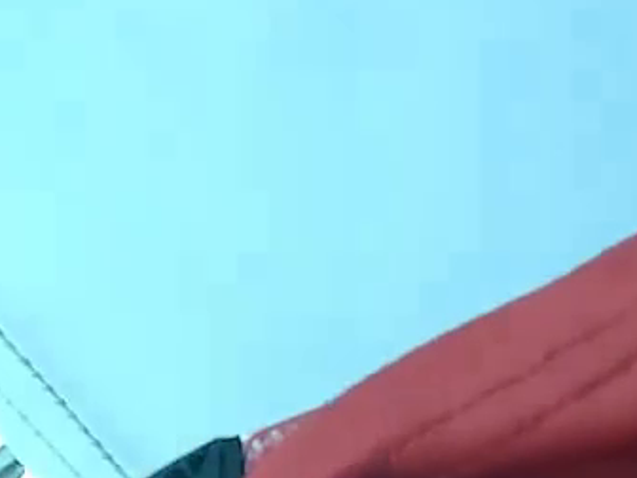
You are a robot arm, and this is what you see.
Distance between the spot at <397, 213> and the spot at <55, 348> please
(Unit: metres) Just the number.

0.236

Please report the distance between the lens and the spot at <192, 241>. (Unit: metres) Just the number.

0.535

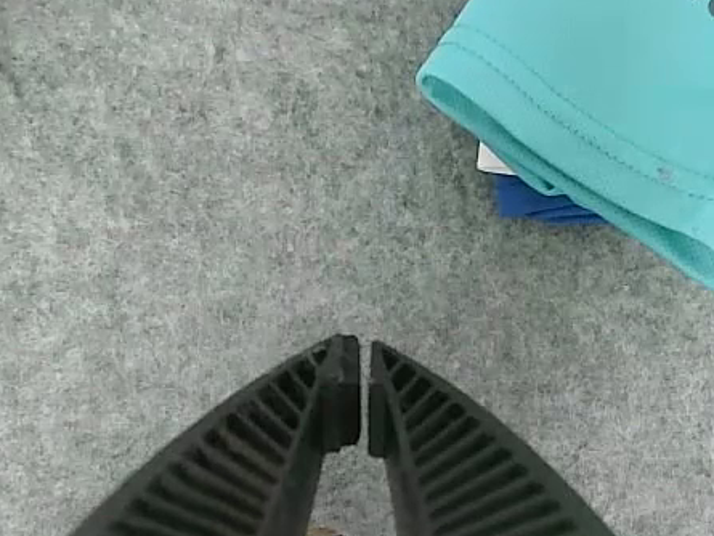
Distance between the spot at <117, 158> and the spot at <581, 469> please
(Unit: metres) Just the number.

0.191

Please report the distance between the lens and the spot at <318, 89>. (Unit: metres) Just the number.

0.247

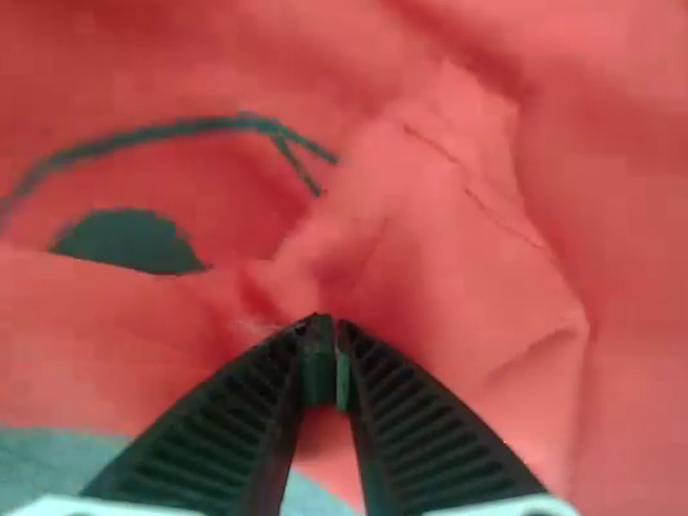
Distance between the spot at <475, 444> and the spot at <601, 97> please
(Unit: metres) Just the number.

0.079

Please report the distance between the lens and the spot at <601, 97>. (Unit: metres) Just the number.

0.121

